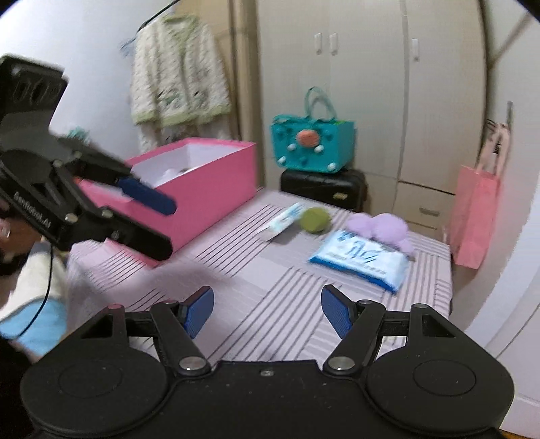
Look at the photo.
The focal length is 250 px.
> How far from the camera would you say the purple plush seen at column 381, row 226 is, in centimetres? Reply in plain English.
Seen from the camera, the purple plush seen at column 381, row 226 lies at a depth of 34.9 cm.
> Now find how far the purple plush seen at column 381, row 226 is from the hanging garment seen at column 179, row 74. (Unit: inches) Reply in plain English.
The distance from the hanging garment seen at column 179, row 74 to the purple plush seen at column 381, row 226 is 48.6 in.
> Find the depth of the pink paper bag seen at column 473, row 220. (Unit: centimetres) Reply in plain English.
Looking through the camera, the pink paper bag seen at column 473, row 220 is about 50.3 cm away.
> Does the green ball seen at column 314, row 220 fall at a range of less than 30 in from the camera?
Yes
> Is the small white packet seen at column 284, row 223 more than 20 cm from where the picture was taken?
Yes
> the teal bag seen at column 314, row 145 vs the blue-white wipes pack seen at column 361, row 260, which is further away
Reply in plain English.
In this photo, of the teal bag seen at column 314, row 145 and the blue-white wipes pack seen at column 361, row 260, the more distant one is the teal bag.
